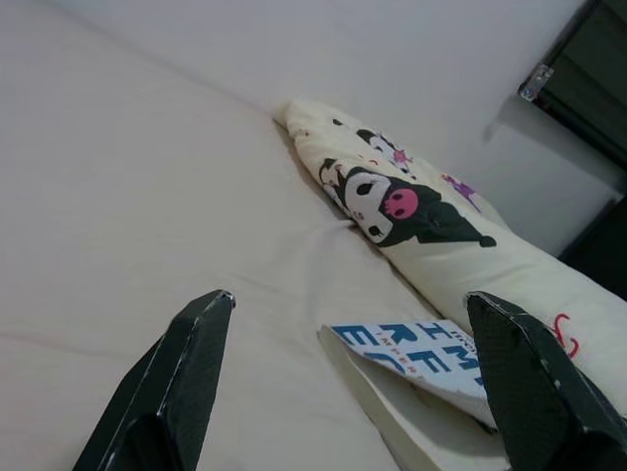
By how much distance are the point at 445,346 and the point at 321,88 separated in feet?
2.267

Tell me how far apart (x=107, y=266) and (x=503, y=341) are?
0.847 ft

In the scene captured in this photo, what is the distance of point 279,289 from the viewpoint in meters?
0.355

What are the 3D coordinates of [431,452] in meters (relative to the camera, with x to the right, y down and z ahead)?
(0.076, 0.140, 0.257)

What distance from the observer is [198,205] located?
41.8 centimetres

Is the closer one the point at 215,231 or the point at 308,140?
the point at 215,231

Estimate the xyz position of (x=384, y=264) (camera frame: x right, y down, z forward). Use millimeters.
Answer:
(94, 39, 540)

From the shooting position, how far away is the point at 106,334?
22.5 centimetres

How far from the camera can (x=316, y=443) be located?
23.1 centimetres

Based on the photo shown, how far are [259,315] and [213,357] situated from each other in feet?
0.716

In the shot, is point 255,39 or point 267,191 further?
point 255,39

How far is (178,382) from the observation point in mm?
74

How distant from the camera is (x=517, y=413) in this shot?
0.268 feet

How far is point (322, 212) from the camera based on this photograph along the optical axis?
0.587m

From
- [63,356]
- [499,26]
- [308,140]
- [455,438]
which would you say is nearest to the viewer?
[63,356]

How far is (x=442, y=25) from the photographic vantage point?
0.900 metres

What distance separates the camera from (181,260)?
32.1 centimetres

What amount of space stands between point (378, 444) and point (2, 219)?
0.284m

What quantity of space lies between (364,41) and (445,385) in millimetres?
794

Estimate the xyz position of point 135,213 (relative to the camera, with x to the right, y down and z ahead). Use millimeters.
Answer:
(-154, -19, 348)

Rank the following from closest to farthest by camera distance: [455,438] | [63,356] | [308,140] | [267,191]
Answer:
1. [63,356]
2. [455,438]
3. [267,191]
4. [308,140]

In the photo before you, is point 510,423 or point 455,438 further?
point 455,438

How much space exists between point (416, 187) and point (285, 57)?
0.501 m
